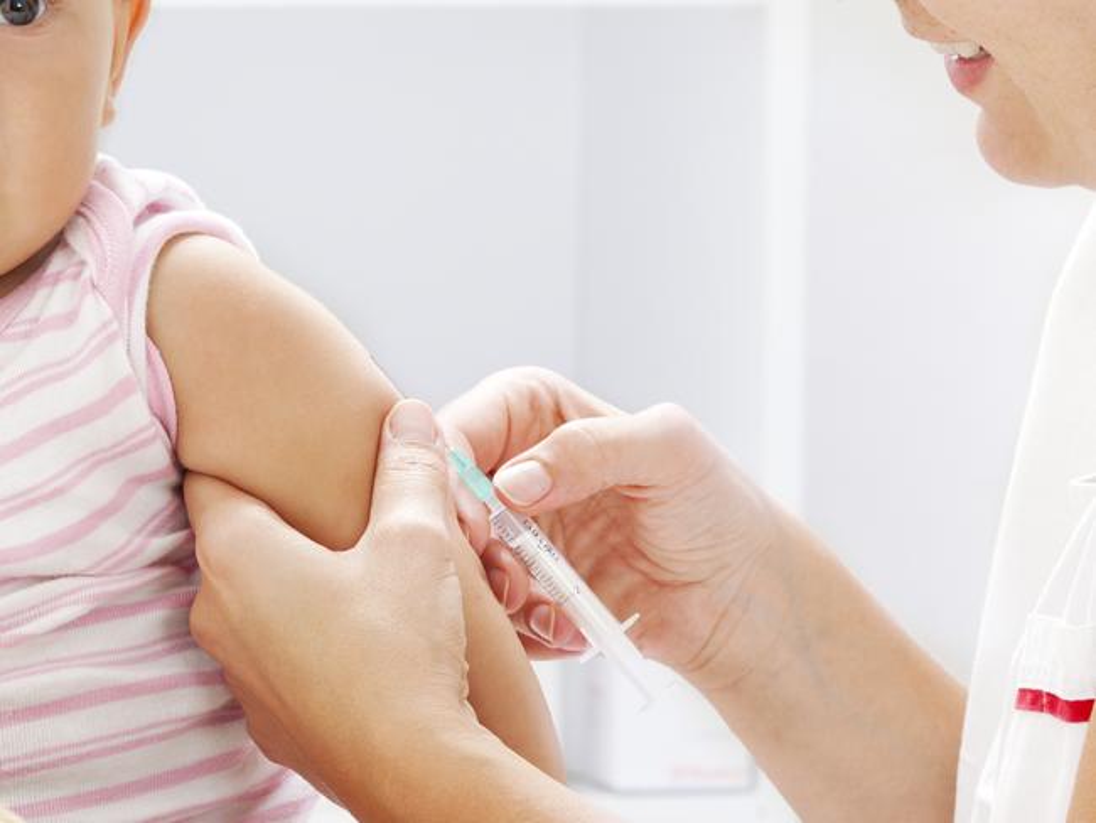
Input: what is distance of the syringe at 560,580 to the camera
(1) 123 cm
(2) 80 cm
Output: (2) 80 cm
